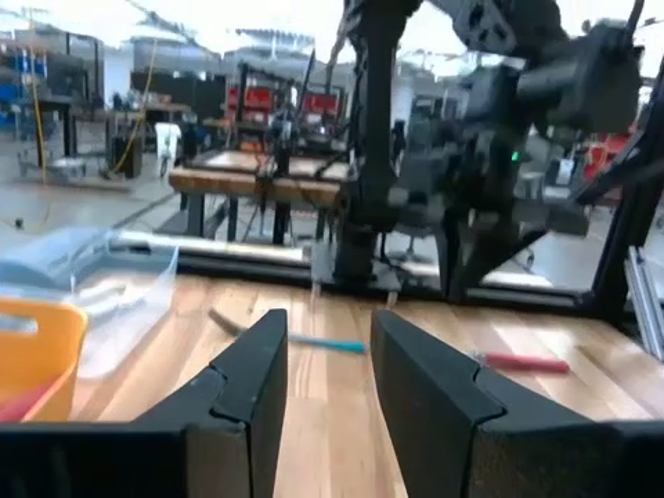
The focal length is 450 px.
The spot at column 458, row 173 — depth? 16.0 in
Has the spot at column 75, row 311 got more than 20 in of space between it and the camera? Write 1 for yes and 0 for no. 0
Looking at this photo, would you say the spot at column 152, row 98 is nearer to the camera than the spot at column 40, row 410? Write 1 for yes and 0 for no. 0
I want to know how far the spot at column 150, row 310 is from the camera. 17.9 in
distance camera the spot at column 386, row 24 22.5 in
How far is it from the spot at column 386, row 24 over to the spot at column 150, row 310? 17.6 in
